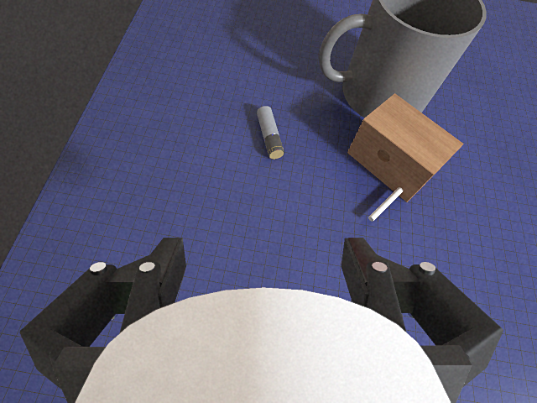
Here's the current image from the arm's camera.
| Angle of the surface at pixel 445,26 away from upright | 0 deg |
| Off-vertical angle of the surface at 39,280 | 90 deg |
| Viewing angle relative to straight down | 27 deg |
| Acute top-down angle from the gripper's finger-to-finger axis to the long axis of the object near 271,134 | 77 deg |
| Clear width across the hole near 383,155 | 12mm |
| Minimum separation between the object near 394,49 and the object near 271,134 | 57mm |
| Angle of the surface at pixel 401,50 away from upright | 0 deg |
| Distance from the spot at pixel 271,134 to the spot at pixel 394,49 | 118mm |
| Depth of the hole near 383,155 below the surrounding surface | 4mm |
